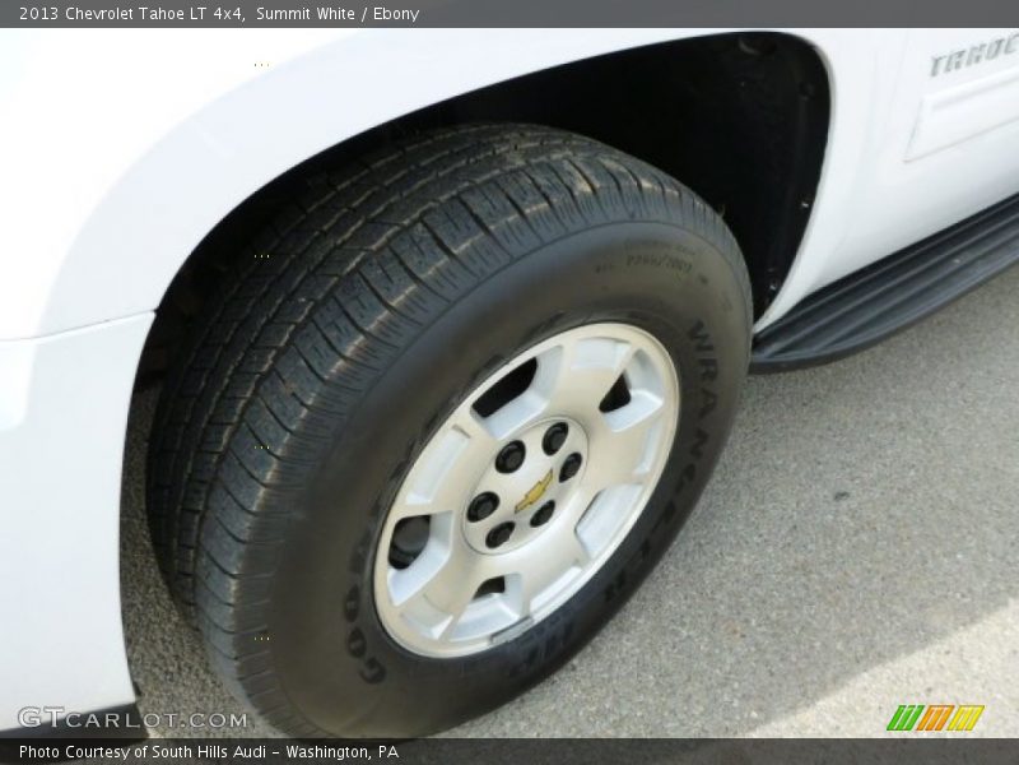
1. Whats the length of the wheel center cap at (x=527, y=486)
(in m) Round it. Number only.
0.2
2. How far does the silver alloy wheel at (x=526, y=490) extend at its longest in m? Round it. Number only.
0.5
3. If I drew a straight line from the tire at (x=384, y=392) to the wheel spoke at (x=446, y=469), how long would it be in m? Round it. Number only.
0.2
4. So how far away from us is the tire at (x=384, y=392) in this picture in m? Round it. Number only.
1.7
